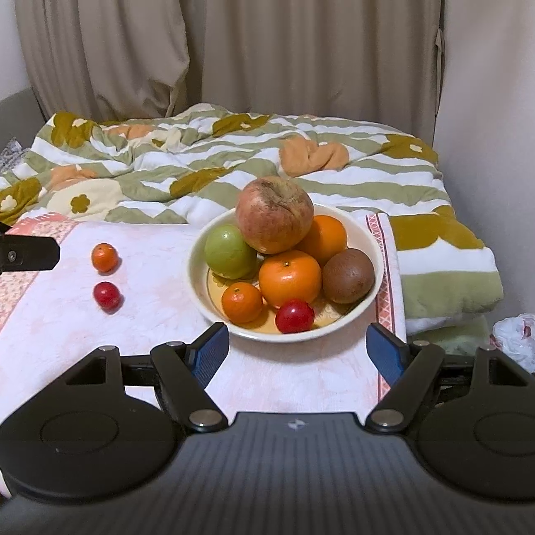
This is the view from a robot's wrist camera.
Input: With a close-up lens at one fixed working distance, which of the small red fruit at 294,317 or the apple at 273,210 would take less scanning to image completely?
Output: the small red fruit
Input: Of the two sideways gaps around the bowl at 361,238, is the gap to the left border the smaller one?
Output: no
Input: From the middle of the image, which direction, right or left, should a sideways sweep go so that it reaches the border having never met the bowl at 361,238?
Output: left
